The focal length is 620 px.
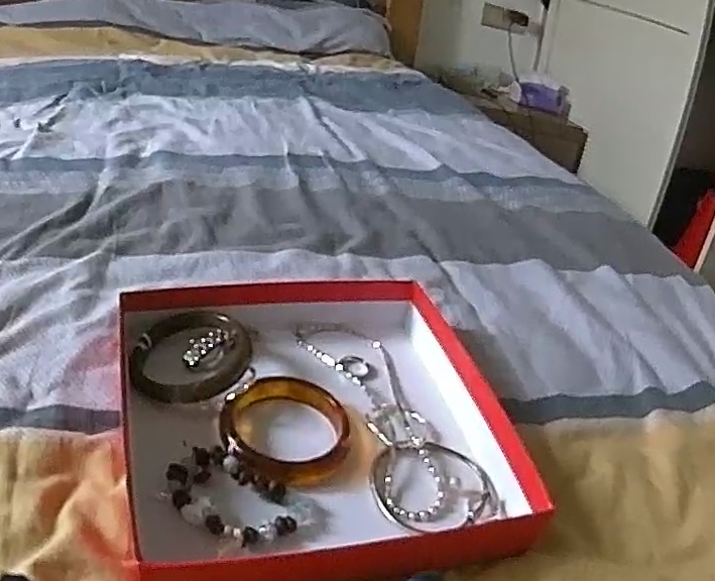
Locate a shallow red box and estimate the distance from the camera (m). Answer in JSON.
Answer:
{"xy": [457, 371], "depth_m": 0.387}

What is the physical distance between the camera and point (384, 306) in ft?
1.458

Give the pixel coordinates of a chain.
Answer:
[347,355]

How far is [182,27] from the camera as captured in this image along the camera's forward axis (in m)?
1.465

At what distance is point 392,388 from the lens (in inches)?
15.62

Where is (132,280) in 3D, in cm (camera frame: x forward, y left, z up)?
(45.2, 17.0, 1.0)

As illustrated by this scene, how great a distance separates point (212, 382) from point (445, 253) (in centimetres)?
29.6

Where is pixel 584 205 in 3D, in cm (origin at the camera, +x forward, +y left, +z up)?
(78.2, -30.3, 12.2)

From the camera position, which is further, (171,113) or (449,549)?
(171,113)

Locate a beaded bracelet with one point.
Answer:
(236,501)

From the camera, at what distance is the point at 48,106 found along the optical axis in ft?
2.873

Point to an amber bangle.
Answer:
[283, 431]

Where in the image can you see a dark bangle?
(193, 357)

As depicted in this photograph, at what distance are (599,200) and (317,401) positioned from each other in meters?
0.617

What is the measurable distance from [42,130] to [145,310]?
20.74 inches

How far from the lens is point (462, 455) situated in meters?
0.358

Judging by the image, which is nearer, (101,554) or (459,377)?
(101,554)

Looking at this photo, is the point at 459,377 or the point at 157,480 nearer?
the point at 157,480

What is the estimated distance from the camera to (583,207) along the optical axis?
0.775 metres

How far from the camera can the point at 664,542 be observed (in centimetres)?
32.1

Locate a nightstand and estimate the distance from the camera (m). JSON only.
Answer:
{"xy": [539, 128], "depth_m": 1.844}

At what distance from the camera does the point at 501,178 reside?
0.822 metres

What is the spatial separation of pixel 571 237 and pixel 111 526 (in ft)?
1.885
